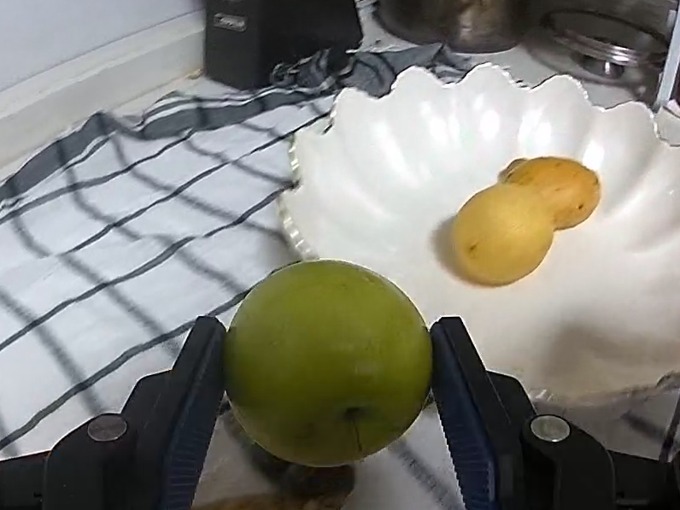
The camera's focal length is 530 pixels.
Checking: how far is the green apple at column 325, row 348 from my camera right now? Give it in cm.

9.8 cm

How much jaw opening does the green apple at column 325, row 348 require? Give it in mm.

43 mm

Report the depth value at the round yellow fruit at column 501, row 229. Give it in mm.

266 mm

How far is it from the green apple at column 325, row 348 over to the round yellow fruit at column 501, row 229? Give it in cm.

19.1 cm

